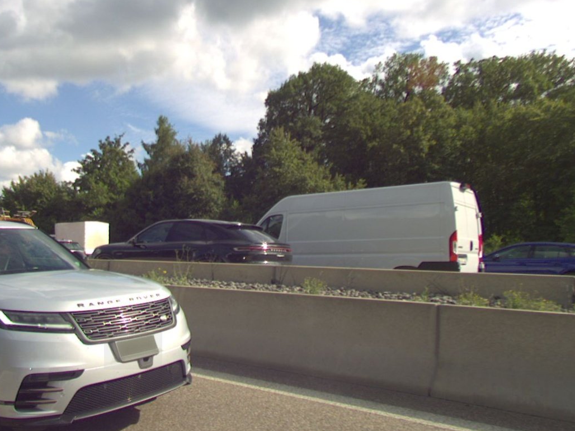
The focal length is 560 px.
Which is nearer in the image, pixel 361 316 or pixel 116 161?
pixel 361 316

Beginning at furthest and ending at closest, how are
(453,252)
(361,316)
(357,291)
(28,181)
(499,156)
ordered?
(28,181) → (499,156) → (453,252) → (357,291) → (361,316)

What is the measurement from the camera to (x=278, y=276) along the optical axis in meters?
7.84

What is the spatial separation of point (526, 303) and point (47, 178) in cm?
6314

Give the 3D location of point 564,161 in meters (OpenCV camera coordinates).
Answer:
(19.12, -3.63, 43.90)

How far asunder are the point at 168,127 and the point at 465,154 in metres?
30.3

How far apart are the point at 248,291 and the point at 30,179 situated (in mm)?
60352

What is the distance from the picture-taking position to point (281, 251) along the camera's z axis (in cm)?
1038

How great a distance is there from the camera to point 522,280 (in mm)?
6372

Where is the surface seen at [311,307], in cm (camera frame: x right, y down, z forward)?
(24, 97, 620)

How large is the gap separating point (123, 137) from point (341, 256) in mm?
47954

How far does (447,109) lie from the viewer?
48664 mm

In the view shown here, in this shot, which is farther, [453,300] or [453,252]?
[453,252]

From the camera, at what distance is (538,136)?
43.9 metres

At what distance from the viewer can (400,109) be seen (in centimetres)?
4799

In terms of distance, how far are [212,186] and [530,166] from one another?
2420 cm

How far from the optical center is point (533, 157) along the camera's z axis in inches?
1686

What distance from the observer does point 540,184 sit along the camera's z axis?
4446 cm

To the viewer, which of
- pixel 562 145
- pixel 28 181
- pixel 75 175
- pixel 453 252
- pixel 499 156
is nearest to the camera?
pixel 453 252

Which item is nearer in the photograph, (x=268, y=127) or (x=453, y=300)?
(x=453, y=300)

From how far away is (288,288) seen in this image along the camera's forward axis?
7326 millimetres

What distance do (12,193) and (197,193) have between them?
26.6 metres

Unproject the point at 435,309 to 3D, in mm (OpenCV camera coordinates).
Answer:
(1342, 861, 5545)
